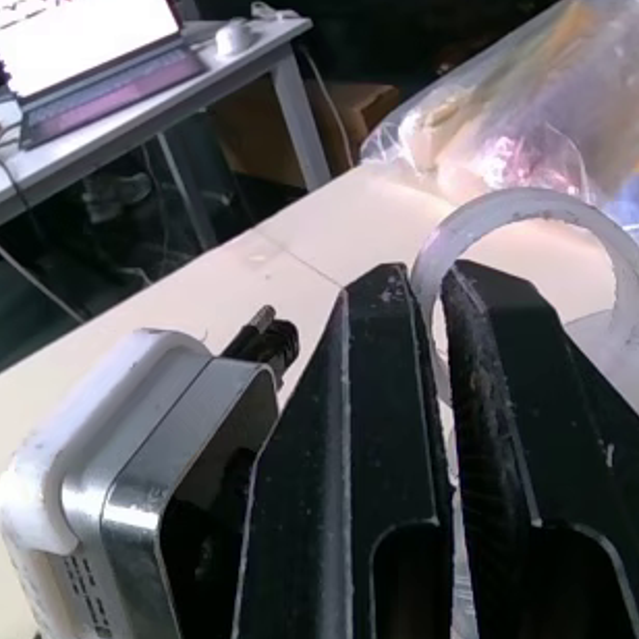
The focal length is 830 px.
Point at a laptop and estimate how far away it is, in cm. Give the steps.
Position in the image: (110, 7)
Edges: (9, 74), (170, 7)
Apparent size = sqrt((170 - 9)^2 + (74 - 7)^2) = 174 px
Physical size ≈ 33.6 cm
Distance from the camera = focal length * physical size / apparent size = 830 * 33.6 / 174 = 160.3 cm
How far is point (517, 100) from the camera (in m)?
0.593
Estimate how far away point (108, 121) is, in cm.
139.0
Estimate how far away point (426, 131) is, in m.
0.650
